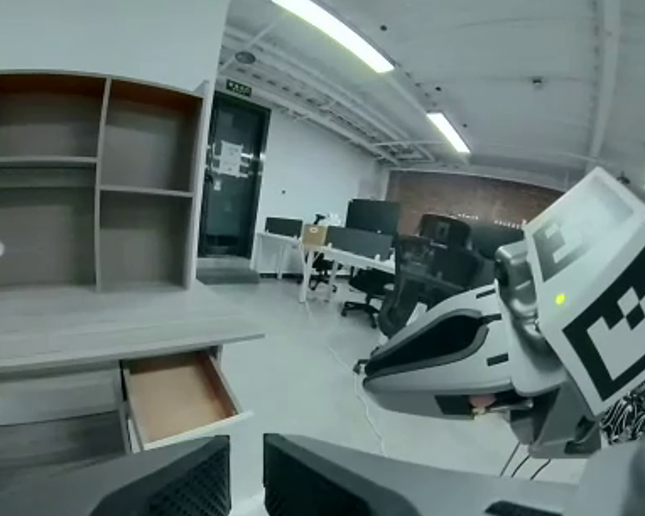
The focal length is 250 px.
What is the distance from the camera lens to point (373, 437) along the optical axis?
3.761ft

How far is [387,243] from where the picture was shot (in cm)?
255.8

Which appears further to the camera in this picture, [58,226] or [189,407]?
[58,226]

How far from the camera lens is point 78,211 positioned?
499 mm

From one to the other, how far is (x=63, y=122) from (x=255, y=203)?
3.521m

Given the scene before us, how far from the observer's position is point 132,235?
0.624 m

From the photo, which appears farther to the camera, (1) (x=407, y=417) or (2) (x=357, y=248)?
(2) (x=357, y=248)

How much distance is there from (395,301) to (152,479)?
1755 millimetres

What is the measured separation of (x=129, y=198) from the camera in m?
0.604

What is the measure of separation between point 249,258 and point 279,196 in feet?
3.734

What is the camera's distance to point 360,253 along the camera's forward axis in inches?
107.28

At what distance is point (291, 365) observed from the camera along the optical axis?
1.671 metres

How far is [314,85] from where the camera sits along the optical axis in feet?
10.271

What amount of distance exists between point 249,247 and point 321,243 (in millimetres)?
1466

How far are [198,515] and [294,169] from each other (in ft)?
14.953

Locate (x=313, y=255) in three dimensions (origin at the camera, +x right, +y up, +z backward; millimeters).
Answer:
(-110, 33, -3181)

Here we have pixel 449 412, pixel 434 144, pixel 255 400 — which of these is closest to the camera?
pixel 449 412

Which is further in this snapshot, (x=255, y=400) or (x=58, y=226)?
(x=255, y=400)

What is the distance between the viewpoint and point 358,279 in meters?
3.141

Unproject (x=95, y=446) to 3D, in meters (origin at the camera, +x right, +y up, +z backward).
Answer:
(-0.604, -0.508, -0.387)

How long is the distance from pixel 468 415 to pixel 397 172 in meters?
6.502

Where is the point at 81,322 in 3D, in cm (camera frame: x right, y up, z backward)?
(-44.0, -10.2, -32.5)

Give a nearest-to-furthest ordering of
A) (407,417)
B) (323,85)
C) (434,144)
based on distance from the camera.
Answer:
(407,417) → (323,85) → (434,144)
